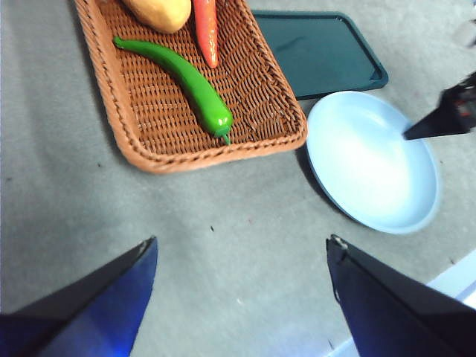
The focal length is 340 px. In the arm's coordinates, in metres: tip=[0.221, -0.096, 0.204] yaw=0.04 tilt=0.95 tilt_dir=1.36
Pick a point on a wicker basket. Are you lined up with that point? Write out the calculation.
Wicker basket: pixel (108, 104)
Spot straight below the gripper: (169, 331)
Gap right in the image ~ -0.079 m
Gap up in the image ~ 0.163 m
Image right, in the arm's axes = (cos(yaw), sin(yaw)) = (cos(0.04), sin(0.04)) = (0.999, 0.040)
Image up, in the arm's axes = (-sin(yaw), cos(yaw)) = (-0.040, 0.999)
Move = gap right * image right + gap up * image up = -0.079 * (0.999, 0.040) + 0.163 * (-0.040, 0.999) = (-0.085, 0.160) m
New position = tip + move = (0.221, -0.096) + (-0.085, 0.160) = (0.136, 0.064) m
Distance to move = sqrt((-0.085)**2 + 0.160**2) = 0.181 m
Lined up (within 0.02 m)? 0.181 >= 0.02, so no
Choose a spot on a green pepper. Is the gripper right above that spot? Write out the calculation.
Green pepper: pixel (182, 82)
Spot straight below the gripper: (169, 331)
Gap right in the image ~ -0.017 m, after correcting for the viewing angle (in raw pixels, the point is right of the landing spot)
Gap up in the image ~ 0.239 m
Image right, in the arm's axes = (cos(yaw), sin(yaw)) = (cos(0.04), sin(0.04)) = (0.999, 0.040)
Image up, in the arm's axes = (-sin(yaw), cos(yaw)) = (-0.040, 0.999)
Move = gap right * image right + gap up * image up = -0.017 * (0.999, 0.040) + 0.239 * (-0.040, 0.999) = (-0.027, 0.238) m
New position = tip + move = (0.221, -0.096) + (-0.027, 0.238) = (0.194, 0.142) m
Distance to move = sqrt((-0.027)**2 + 0.238**2) = 0.240 m
Lined up (within 0.02 m)? 0.240 >= 0.02, so no
